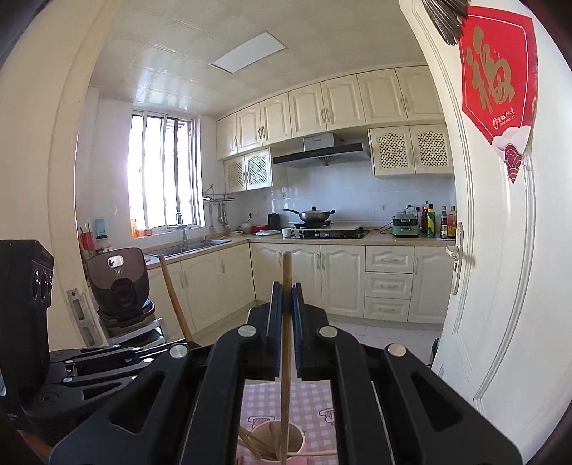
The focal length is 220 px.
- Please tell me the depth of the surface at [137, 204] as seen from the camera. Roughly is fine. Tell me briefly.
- 1.8 m from the camera.
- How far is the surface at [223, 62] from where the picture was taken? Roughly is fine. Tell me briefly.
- Depth: 1.4 m.
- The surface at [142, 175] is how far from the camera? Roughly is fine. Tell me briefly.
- 1.9 m.
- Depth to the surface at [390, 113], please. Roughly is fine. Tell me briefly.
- The surface at [390, 113] sits about 1.5 m away.
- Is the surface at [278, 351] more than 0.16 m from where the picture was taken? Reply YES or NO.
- NO
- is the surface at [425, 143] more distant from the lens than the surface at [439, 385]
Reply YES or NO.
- YES
